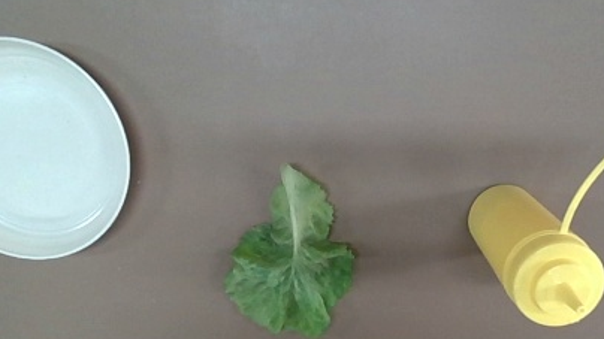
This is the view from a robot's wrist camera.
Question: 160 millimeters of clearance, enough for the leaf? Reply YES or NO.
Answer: YES

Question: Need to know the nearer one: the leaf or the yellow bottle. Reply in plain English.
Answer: The yellow bottle is closest.

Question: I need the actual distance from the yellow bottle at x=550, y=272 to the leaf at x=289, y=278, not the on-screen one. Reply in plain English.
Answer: 254 millimeters

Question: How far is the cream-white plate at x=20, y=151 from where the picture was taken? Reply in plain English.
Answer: The cream-white plate at x=20, y=151 sits about 532 millimeters away.

